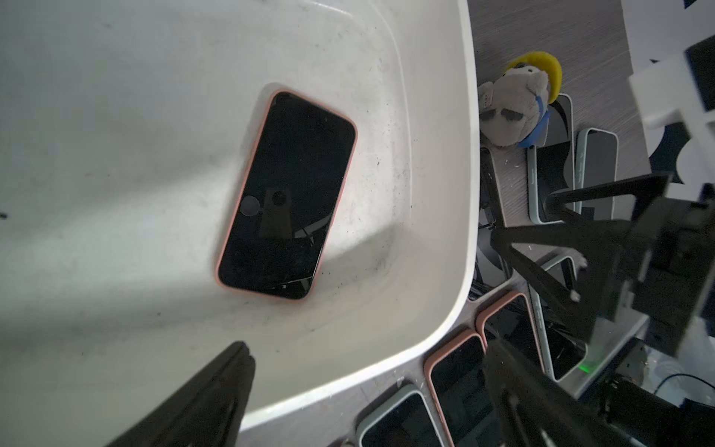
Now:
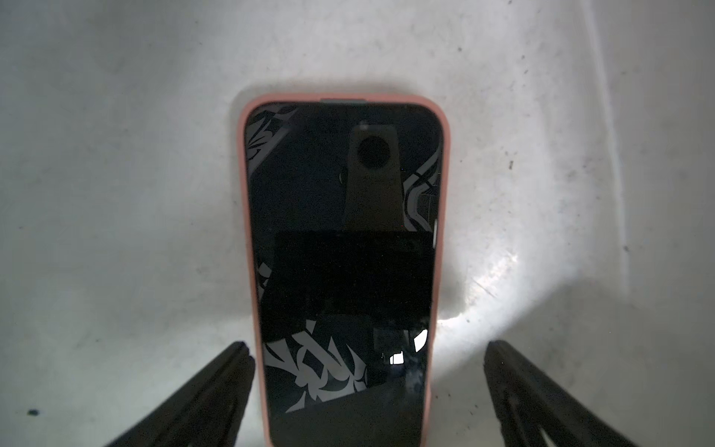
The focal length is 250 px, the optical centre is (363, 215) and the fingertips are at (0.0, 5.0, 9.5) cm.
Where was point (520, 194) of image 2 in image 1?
[379, 177]
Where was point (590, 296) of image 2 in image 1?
[399, 231]
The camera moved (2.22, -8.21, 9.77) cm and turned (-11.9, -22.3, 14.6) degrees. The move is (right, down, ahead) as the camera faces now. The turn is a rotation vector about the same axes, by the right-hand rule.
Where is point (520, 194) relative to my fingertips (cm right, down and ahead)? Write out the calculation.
Same point in image 1: (379, 177)
Lens distortion: small
Corrected for the turn = (379, 177) rotated by (11.9, 22.3, -14.6) degrees = (468, 97)
Shift in y = 97 - 194 = -97 px
Pixels from centre = 97 - 215 = -118 px
Depth = (focal length * move down - pixels from centre * move ahead) / shift = (250 * (-8.21) - (-118) * 9.77) / (-97) = (-2052.5 - (-1152.86)) / (-97) = -899.64 / (-97) = 9.3 cm
Right of the camera = (x - centre x) * depth / focal length = (520 - 363) * 9.3 / 250 = 5.8 cm
Down from the camera = (y - centre y) * depth / focal length = (194 - 215) * 9.3 / 250 = -0.8 cm
Offset = (right, down, depth) - fingertips = (5.8, -0.8, 9.3) - (0.0, 5.0, 9.5) = (5.8, -5.8, -0.2) cm
Between the fingers? no
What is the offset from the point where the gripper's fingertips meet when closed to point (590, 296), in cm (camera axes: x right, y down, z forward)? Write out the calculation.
Same point in image 1: (399, 231)
Lens distortion: small
Corrected for the turn = (399, 231) rotated by (11.9, 22.3, -14.6) degrees = (507, 152)
Shift in y = 152 - 296 = -144 px
Pixels from centre = 152 - 215 = -63 px
Depth = (focal length * move down - pixels from centre * move ahead) / shift = (250 * (-8.21) - (-63) * 9.77) / (-144) = (-2052.5 - (-615.51)) / (-144) = -1436.99 / (-144) = 10.0 cm
Right of the camera ≈ 9.2 cm
Down from the camera ≈ 3.0 cm
Offset = (right, down, depth) - fingertips = (9.2, 3.0, 10.0) - (0.0, 5.0, 9.5) = (9.2, -2.0, 0.5) cm
Between the fingers? no
